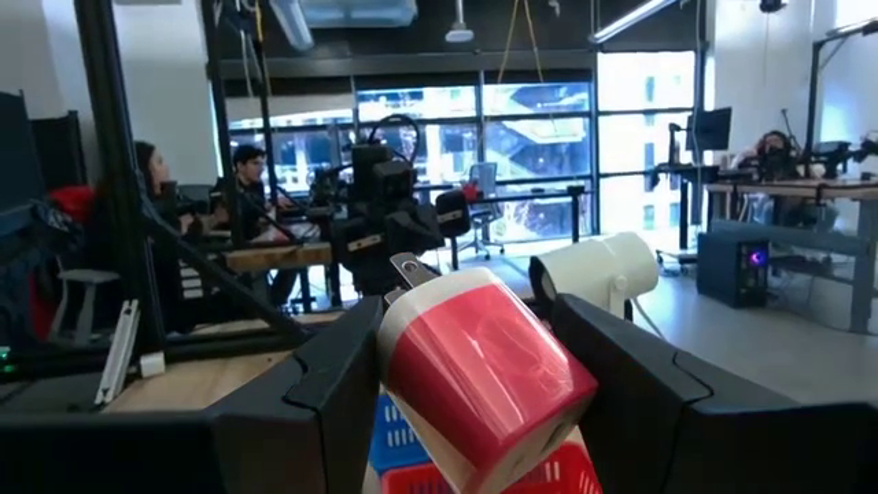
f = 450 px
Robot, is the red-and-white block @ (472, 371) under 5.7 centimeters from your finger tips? Yes.
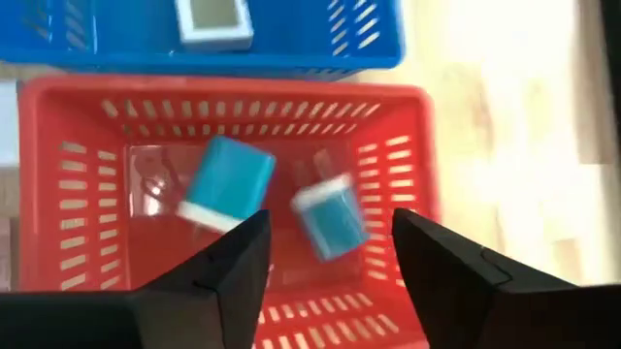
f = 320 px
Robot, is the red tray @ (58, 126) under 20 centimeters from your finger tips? Yes.
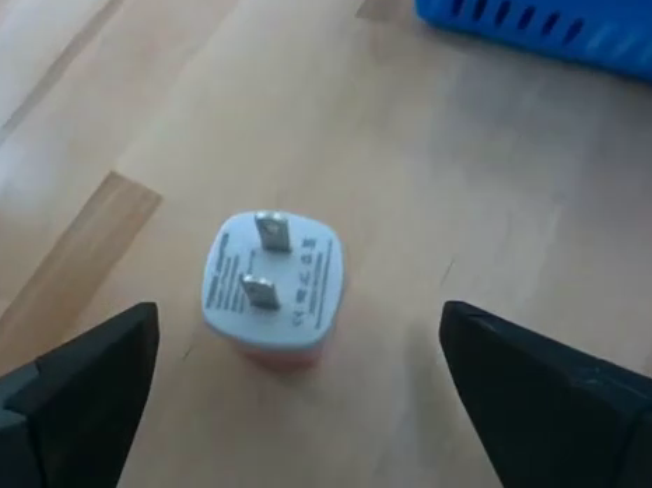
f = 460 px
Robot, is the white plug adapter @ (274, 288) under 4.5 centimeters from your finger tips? Yes.
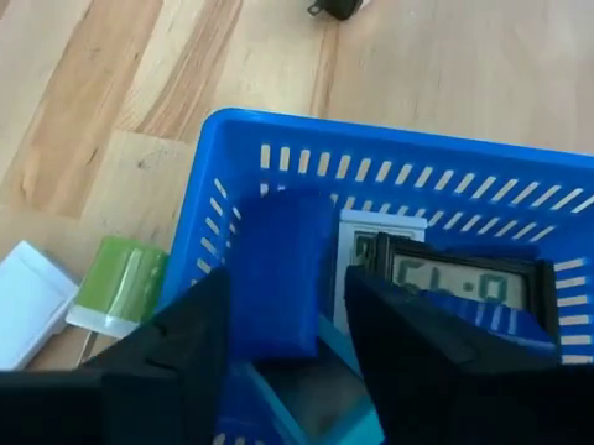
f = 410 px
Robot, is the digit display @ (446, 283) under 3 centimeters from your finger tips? No.
